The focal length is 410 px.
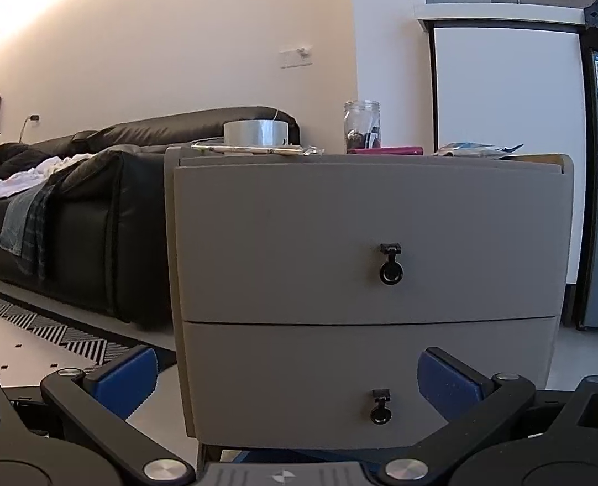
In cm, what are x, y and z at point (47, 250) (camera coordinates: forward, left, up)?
(110.8, 77.4, -1.9)

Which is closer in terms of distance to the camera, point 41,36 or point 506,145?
point 506,145

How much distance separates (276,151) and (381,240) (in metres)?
0.131

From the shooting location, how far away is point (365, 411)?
40.8cm

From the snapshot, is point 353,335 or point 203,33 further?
point 203,33

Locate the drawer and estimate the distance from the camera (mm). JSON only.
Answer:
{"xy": [367, 238], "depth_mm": 376}

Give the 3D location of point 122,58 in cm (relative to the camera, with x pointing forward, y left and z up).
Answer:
(232.1, 113.8, 120.2)

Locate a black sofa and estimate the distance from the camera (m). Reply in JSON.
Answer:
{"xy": [79, 231], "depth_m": 1.047}

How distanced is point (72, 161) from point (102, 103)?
3.860 ft

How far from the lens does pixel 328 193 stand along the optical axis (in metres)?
0.373

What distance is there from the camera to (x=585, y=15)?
828mm

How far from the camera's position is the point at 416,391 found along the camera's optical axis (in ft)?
1.319

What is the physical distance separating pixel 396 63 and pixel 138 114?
5.601 ft

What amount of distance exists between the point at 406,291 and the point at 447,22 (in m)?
1.020

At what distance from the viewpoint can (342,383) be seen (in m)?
0.404

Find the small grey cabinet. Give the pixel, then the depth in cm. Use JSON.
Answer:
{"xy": [370, 299], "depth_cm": 38.6}

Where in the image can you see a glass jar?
[363, 126]

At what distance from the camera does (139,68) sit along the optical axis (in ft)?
7.456

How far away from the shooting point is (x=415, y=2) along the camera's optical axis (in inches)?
45.39

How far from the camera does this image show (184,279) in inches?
15.44

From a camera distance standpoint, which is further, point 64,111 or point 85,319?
point 64,111
